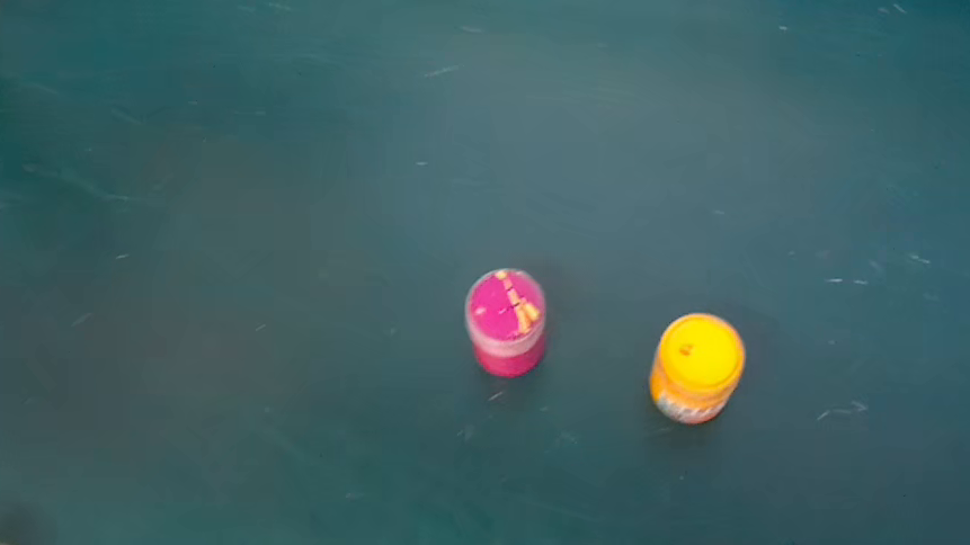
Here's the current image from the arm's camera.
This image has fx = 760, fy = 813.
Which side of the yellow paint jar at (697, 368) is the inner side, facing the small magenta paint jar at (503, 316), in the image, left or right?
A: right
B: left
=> B: left
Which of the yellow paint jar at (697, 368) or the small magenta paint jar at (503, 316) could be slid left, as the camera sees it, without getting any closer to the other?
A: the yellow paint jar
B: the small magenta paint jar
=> B: the small magenta paint jar
